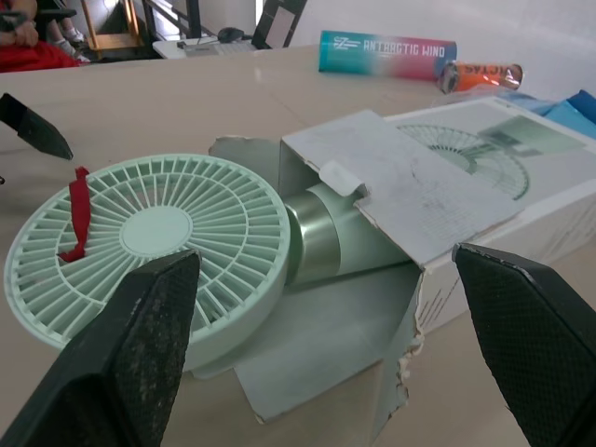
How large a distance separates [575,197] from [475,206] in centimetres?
7.8

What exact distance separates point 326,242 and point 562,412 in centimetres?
18.1

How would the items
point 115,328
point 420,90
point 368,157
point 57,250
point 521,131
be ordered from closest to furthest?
1. point 115,328
2. point 57,250
3. point 368,157
4. point 521,131
5. point 420,90

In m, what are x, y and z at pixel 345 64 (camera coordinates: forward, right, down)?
(0.621, 0.077, -0.276)

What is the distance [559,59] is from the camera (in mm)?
632

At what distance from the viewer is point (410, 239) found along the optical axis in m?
0.189

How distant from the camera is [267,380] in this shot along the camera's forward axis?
20.9 centimetres

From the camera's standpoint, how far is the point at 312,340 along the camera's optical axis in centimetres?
23.0

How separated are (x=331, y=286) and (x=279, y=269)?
0.280 feet

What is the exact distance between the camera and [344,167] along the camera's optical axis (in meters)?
0.238

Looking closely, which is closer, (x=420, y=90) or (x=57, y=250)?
(x=57, y=250)

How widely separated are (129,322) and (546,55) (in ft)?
2.688

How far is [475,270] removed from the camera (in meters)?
0.089

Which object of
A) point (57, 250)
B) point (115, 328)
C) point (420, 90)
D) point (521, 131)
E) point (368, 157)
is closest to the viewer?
point (115, 328)

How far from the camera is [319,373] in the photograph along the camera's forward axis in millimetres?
214

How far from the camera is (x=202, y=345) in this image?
163mm

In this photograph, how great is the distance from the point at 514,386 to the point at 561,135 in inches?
11.98

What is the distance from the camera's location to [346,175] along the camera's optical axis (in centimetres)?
21.9

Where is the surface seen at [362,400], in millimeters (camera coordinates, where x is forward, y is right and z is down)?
(204, 35, 98)

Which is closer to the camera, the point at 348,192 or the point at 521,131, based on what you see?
the point at 348,192

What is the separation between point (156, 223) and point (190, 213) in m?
0.019

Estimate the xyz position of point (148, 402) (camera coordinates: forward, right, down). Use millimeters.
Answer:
(65, -27, 32)

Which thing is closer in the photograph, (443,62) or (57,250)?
(57,250)
